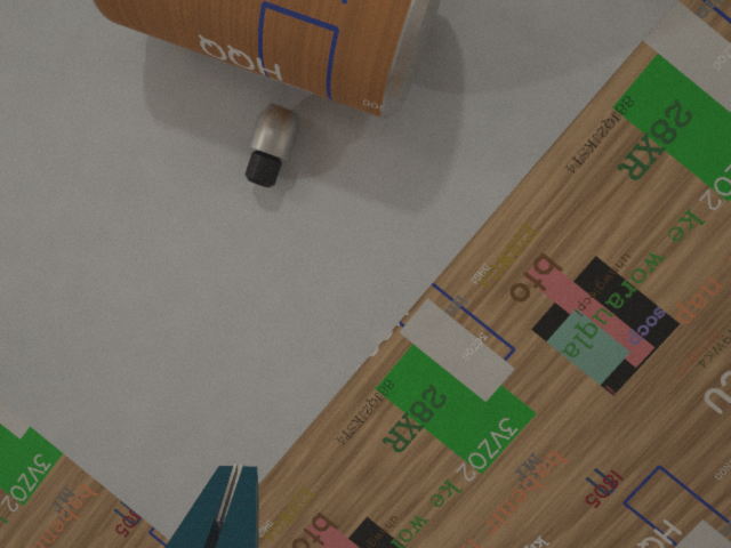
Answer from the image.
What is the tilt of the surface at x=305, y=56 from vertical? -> 42 deg
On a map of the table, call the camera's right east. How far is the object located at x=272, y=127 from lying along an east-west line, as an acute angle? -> 70 deg
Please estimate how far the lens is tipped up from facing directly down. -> 9 deg
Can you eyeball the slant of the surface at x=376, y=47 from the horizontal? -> 27 deg
